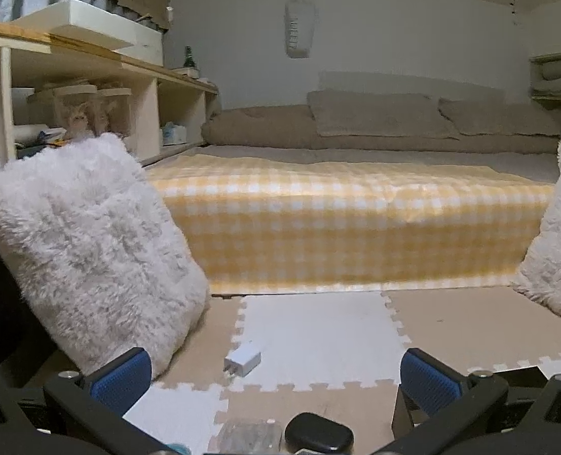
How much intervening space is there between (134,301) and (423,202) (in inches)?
21.36

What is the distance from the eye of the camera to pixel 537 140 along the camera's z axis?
67.83 inches

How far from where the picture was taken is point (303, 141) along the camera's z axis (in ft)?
5.721

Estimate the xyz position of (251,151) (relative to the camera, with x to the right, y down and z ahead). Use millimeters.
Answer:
(-129, -343, 1677)

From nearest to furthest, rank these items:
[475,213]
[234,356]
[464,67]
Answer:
[234,356] → [475,213] → [464,67]

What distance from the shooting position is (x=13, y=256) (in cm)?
38.5

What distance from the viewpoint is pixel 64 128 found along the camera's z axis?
744mm

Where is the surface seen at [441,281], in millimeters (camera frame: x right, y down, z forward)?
(352, 113, 766)

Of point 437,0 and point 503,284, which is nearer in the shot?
point 503,284

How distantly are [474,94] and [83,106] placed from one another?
2.122 m

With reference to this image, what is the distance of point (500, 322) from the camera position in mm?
612

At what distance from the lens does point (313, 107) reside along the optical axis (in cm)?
188.5

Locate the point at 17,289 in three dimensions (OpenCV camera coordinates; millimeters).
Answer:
(-429, 92, 502)

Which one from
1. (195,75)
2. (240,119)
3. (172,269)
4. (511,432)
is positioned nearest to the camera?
(511,432)

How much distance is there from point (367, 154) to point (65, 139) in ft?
4.295

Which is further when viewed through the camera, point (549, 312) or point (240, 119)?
point (240, 119)

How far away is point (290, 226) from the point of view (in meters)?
0.714

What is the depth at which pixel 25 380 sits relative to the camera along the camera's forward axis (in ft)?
1.529

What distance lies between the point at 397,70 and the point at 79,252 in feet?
6.754

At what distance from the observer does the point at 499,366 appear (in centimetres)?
49.1

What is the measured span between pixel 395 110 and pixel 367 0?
2.330 feet

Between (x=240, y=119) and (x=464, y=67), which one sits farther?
(x=464, y=67)
